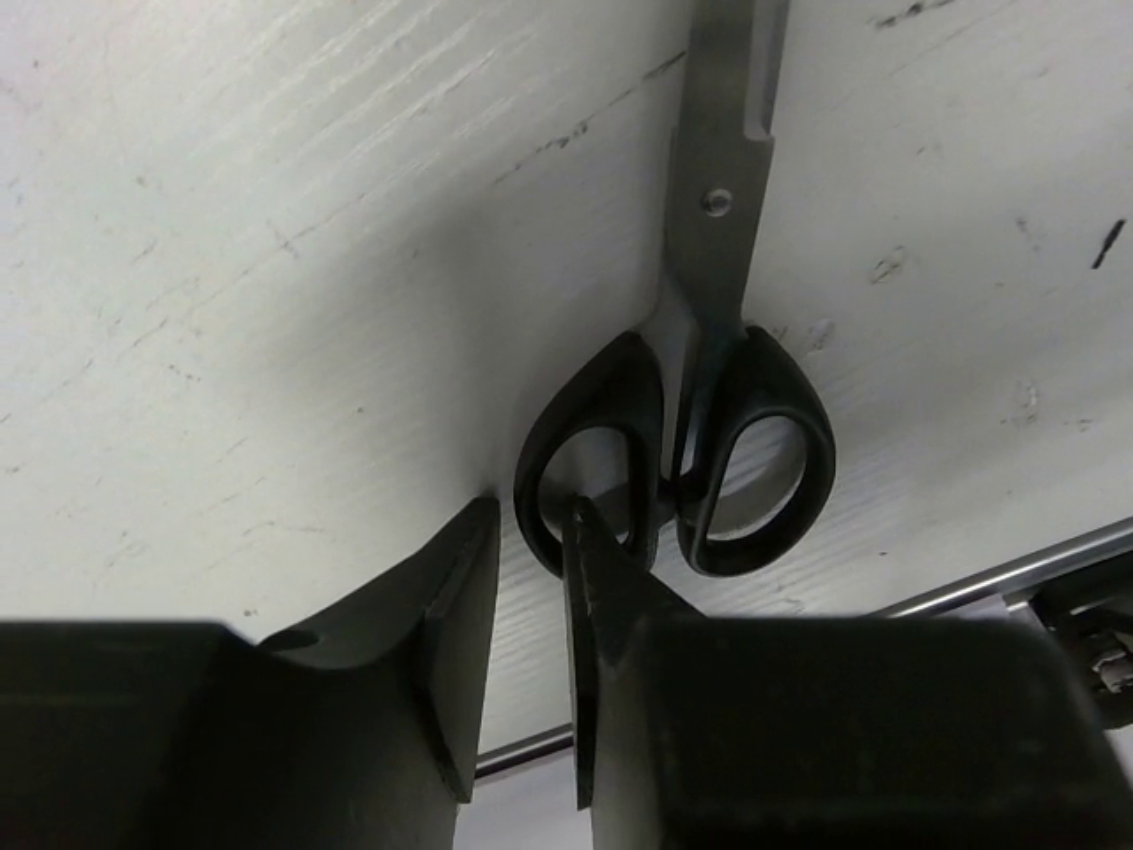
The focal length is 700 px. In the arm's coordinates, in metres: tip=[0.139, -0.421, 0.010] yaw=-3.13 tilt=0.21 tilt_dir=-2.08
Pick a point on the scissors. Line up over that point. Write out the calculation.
Scissors: pixel (740, 381)
Spot straight below the gripper: (528, 509)
Error right in the image ≈ 0.036 m
Error up in the image ≈ 0.040 m
Image right, in the arm's axes = (cos(yaw), sin(yaw)) = (cos(-3.13), sin(-3.13)) = (-1.000, -0.012)
Image up, in the arm's axes = (-sin(yaw), cos(yaw)) = (0.012, -1.000)
Move = error right · image right + error up · image up = 0.036 · (-1.000, -0.012) + 0.040 · (0.012, -1.000) = (-0.036, -0.040) m
New position = tip + move = (0.139, -0.421) + (-0.036, -0.040) = (0.103, -0.461) m
Distance to move = √((-0.036)² + (-0.040)²) = 0.054 m
Lined up to begin with (within 0.02 m)? 0.054 ≥ 0.02, so no
